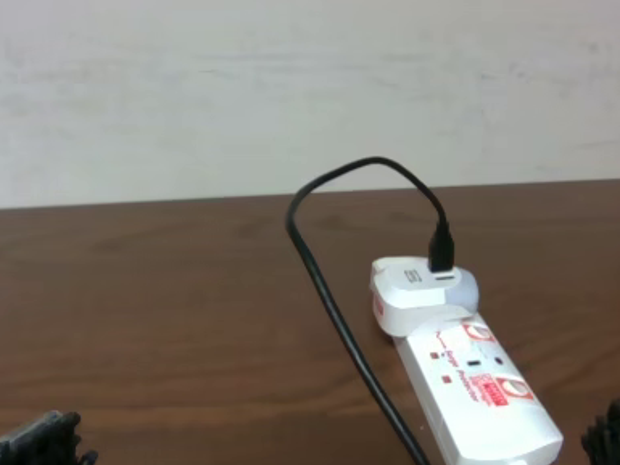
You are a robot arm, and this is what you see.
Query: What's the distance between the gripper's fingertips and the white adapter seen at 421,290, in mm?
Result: 280
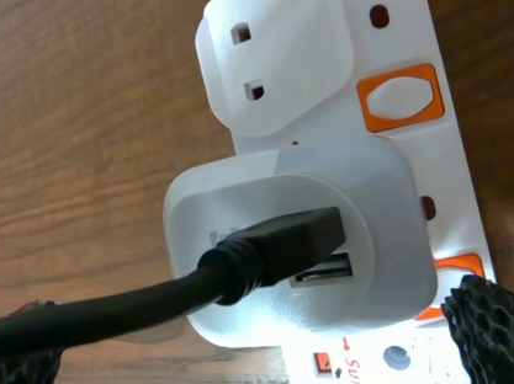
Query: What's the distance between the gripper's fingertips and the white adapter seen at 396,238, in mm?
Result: 42
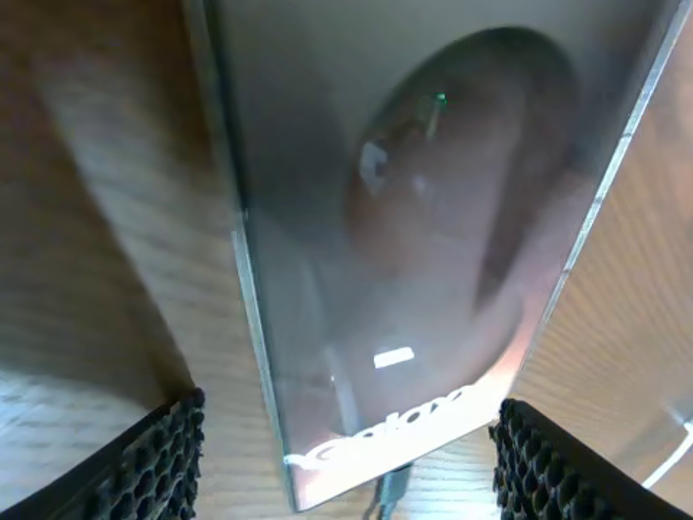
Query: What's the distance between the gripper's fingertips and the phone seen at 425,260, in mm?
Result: 37
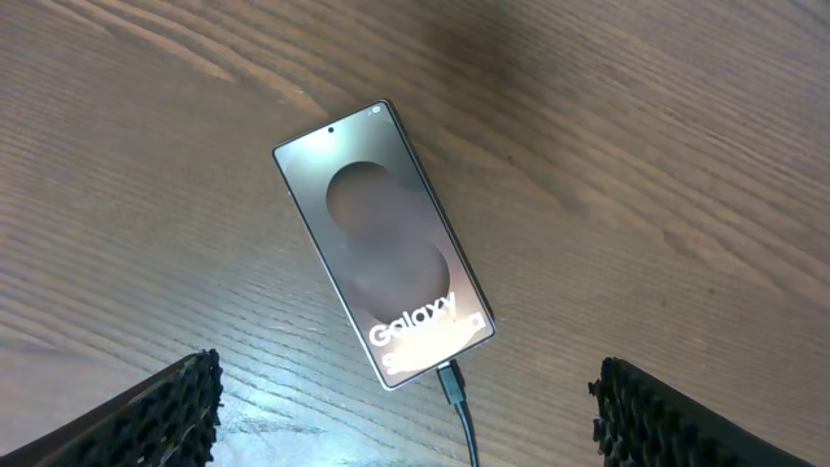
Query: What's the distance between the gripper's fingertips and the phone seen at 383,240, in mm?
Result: 167
